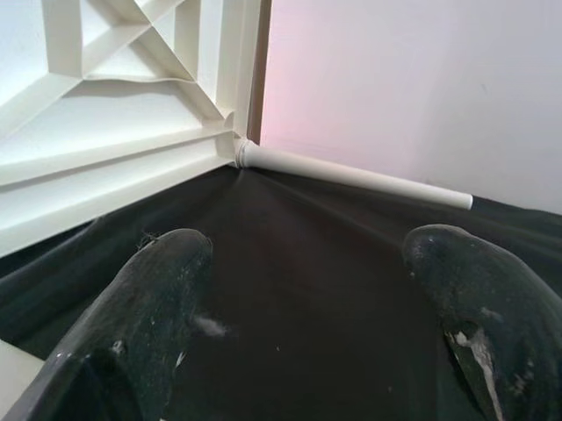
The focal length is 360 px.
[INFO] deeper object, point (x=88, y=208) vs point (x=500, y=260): Point (x=88, y=208)
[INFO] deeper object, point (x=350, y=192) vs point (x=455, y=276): Point (x=350, y=192)
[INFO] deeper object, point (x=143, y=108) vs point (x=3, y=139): Point (x=143, y=108)
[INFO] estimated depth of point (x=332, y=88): 0.680 meters
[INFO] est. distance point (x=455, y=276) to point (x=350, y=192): 0.487 meters
